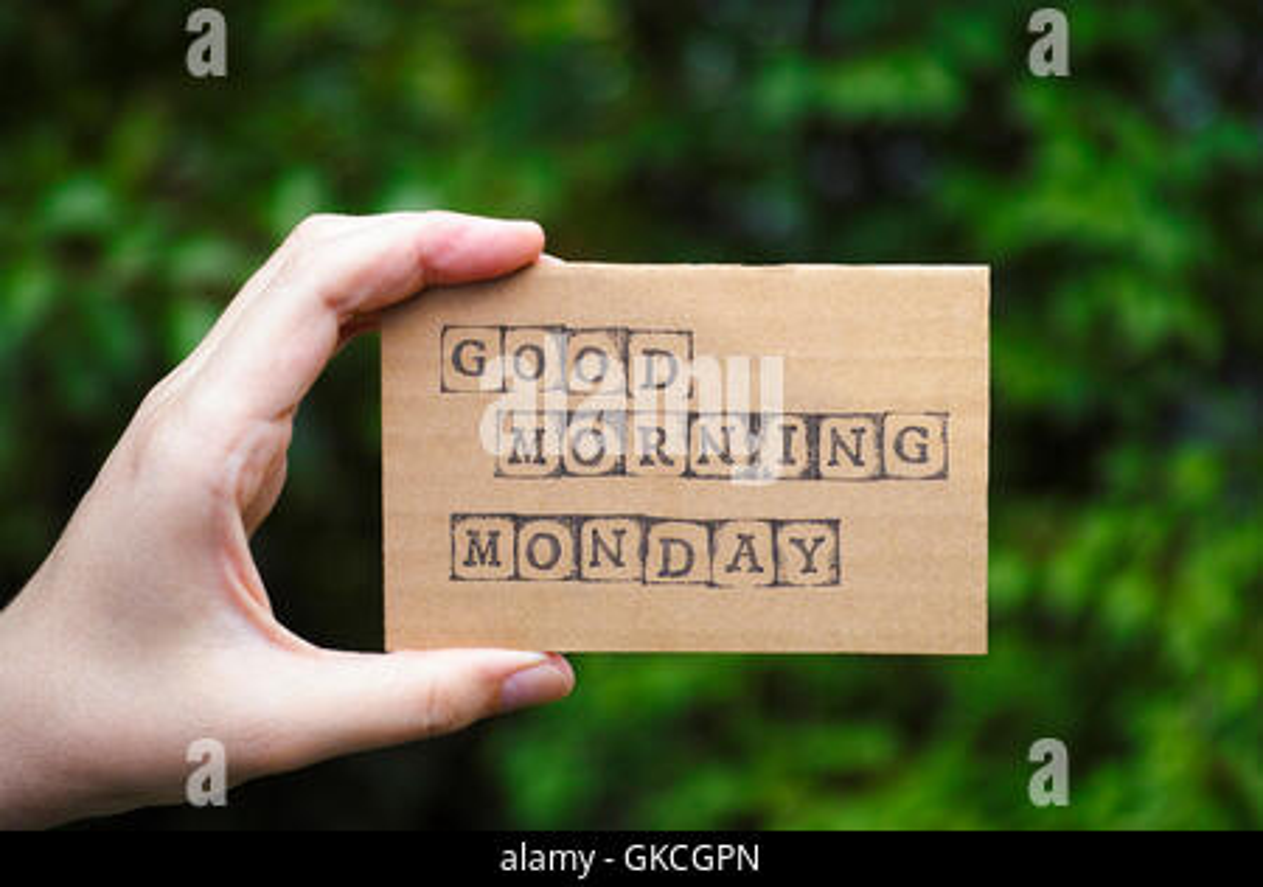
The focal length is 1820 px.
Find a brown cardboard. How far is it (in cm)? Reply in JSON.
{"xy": [680, 501], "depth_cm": 34.9}
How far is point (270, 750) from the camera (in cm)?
34.3
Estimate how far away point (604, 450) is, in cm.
34.9
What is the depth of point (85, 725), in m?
0.340
